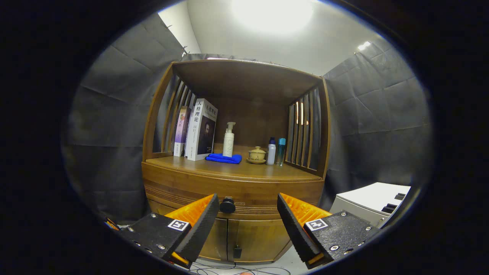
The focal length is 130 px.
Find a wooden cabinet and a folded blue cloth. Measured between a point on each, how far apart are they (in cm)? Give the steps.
Wooden cabinet: pixel (233, 183), depth ≈ 27.9 cm
Folded blue cloth: pixel (224, 158), depth ≈ 48.7 cm
Gap across the image ≈ 7.1 cm
Depth gap = 48.7 − 27.9 = 20.8 cm
Straight-line distance = √(gap across the image² + depth gap²) = √(7.1² + 20.8²) = 22.0 cm
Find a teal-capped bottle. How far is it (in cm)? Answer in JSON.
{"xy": [281, 151], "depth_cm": 56.6}
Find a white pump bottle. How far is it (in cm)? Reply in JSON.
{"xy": [228, 139], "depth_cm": 54.0}
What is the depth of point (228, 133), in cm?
54.3
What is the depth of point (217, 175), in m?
0.29
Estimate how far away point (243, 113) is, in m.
0.66
